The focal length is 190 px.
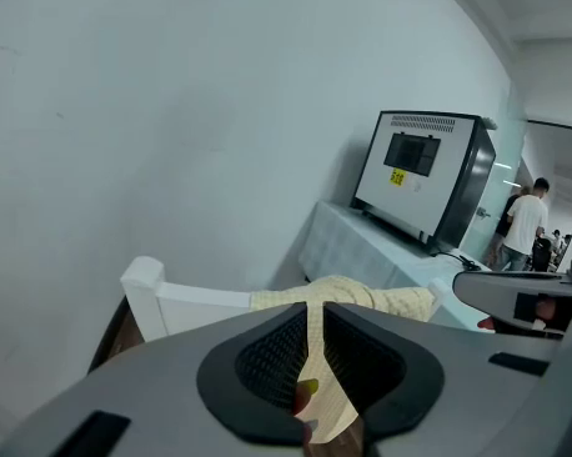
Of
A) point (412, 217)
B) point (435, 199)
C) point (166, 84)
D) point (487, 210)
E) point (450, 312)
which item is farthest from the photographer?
point (487, 210)

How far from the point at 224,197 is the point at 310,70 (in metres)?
0.695

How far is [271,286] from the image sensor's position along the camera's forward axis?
1111 millimetres

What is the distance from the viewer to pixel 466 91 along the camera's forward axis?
2.521 feet

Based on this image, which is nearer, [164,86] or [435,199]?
[435,199]

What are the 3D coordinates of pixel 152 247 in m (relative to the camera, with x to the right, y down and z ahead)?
(-0.669, 0.106, 0.879)

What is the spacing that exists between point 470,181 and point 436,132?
202mm

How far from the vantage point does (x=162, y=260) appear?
91.6cm

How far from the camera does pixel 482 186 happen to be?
51.1cm

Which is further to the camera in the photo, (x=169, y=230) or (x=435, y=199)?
(x=169, y=230)

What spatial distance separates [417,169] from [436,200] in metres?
0.132

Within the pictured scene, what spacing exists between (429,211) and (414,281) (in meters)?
0.260

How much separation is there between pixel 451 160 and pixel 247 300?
0.646 m

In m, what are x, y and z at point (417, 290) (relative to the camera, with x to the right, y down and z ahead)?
(0.165, 0.084, 0.201)

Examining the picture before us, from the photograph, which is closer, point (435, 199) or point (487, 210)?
point (435, 199)

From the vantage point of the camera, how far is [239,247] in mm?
966

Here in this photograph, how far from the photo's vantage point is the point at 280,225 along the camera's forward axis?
95.9 cm

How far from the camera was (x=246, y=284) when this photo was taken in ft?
3.507

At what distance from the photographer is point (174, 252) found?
91.1 cm

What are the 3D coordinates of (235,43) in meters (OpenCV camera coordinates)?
(-0.243, -0.751, 0.570)

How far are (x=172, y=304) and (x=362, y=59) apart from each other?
3.642ft

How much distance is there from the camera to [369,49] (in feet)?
2.065

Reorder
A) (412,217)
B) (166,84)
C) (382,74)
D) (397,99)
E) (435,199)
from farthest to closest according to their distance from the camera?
(397,99) > (382,74) > (166,84) > (412,217) > (435,199)
